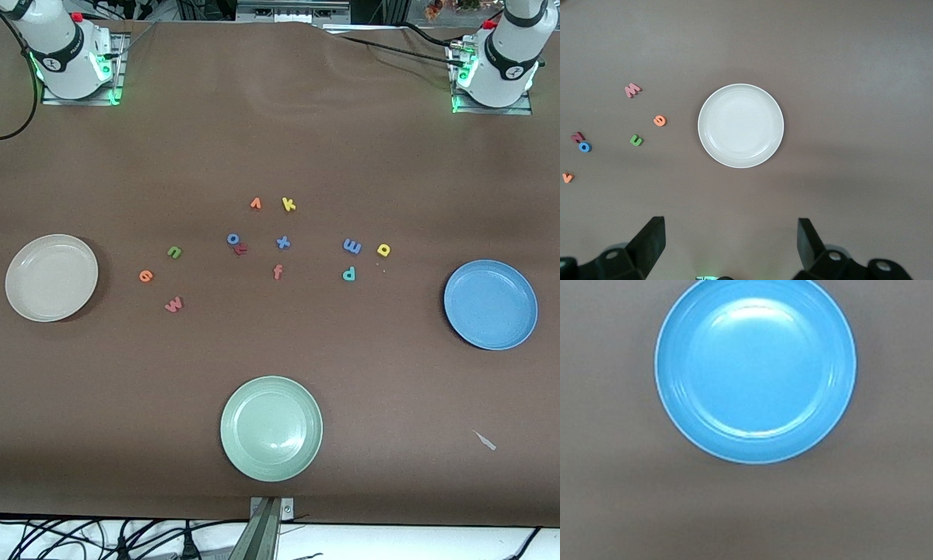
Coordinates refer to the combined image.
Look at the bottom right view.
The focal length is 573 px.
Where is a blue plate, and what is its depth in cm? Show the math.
Location: (756, 363)
Edges: (654, 364), (857, 364)
Apparent size = 857 - 654 = 203 px
Real size ≈ 19.8 cm
Depth = focal length * real size / apparent size = 573 * 19.8 / 203 = 55.9 cm
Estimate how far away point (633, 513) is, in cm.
60.5
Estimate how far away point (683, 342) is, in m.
0.57
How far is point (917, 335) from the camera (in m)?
0.58
